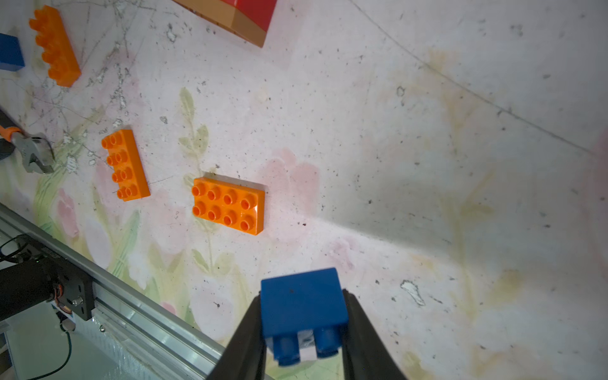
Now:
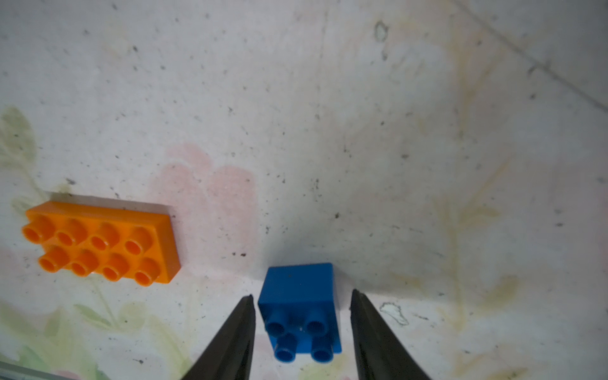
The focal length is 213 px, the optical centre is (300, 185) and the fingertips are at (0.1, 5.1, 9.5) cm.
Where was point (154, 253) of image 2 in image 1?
[253, 212]
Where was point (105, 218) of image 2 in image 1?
[232, 186]
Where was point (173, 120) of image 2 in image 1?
[280, 135]
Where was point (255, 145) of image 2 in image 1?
[322, 151]
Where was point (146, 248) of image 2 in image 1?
[251, 206]
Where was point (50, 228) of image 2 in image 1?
[204, 189]
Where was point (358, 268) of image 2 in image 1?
[384, 245]
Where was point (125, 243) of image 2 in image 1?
[241, 201]
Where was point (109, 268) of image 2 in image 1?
[227, 216]
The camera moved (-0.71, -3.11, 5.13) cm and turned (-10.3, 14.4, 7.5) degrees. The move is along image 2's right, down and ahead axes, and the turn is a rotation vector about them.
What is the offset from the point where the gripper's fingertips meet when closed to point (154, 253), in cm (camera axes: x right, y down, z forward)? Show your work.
In image 1: (253, 212)
Lens distortion: small
Without the rotation = (253, 212) rotated by (10.3, -14.4, -7.5) degrees = (195, 184)
Shift in y = 184 − 253 = -69 px
Pixels from centre = 184 − 185 = -1 px
Depth = (focal length × move down − pixels from centre × move ahead) ÷ shift = (213 × (-3.11) − (-1) × 5.13) ÷ (-69) = (-662.43 − (-5.13)) ÷ (-69) = -657.3 ÷ (-69) = 9.5 cm
Right of the camera ≈ -6.5 cm
Down from the camera ≈ 2.8 cm
From the fingertips = (right, down, depth) − fingertips = (-6.5, 2.8, 9.5) − (0.1, 5.1, 9.5) = (-6.6, -2.3, 0.0) cm
Between the fingers? no
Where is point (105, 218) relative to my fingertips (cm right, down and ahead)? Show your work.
In image 1: (232, 186)
Lens distortion: small
Without the rotation = (232, 186) rotated by (10.3, -14.4, -7.5) degrees = (163, 159)
Shift in y = 159 − 218 = -59 px
Pixels from centre = 159 − 185 = -26 px
Depth = (focal length × move down − pixels from centre × move ahead) ÷ shift = (213 × (-3.11) − (-26) × 5.13) ÷ (-59) = (-662.43 − (-133.38)) ÷ (-59) = -529.05 ÷ (-59) = 9.0 cm
Right of the camera = (x − centre x) × depth ÷ focal length = (105 − 300) × 9.0 ÷ 213 = -8.2 cm
Down from the camera = (y − centre y) × depth ÷ focal length = (218 − 185) × 9.0 ÷ 213 = 1.4 cm
From the fingertips = (right, down, depth) − fingertips = (-8.2, 1.4, 9.0) − (0.1, 5.1, 9.5) = (-8.3, -3.7, -0.5) cm
Between the fingers? no
